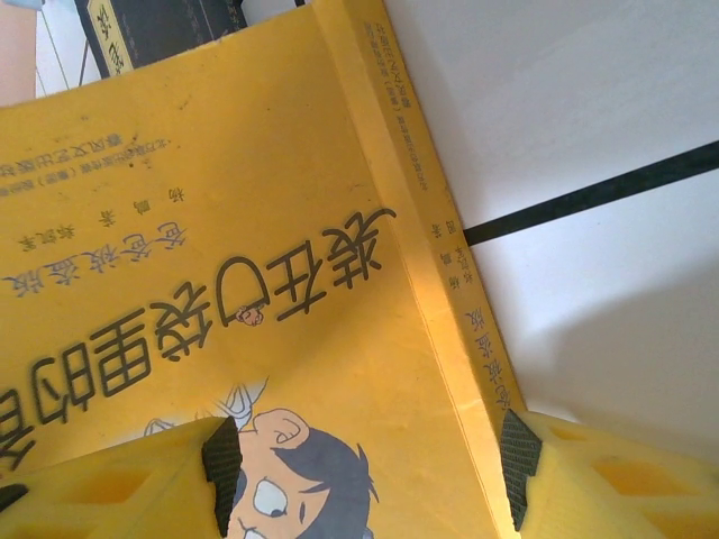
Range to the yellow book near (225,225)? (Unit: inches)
It's roughly 4.5 in from the lens.
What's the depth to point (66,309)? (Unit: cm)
About 10.5 cm from the camera.
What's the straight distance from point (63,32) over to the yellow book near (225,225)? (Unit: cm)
It's about 32.8 cm.
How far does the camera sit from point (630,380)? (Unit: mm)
I'd say 82 mm.
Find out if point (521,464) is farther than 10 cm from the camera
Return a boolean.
false
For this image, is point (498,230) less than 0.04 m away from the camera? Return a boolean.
false
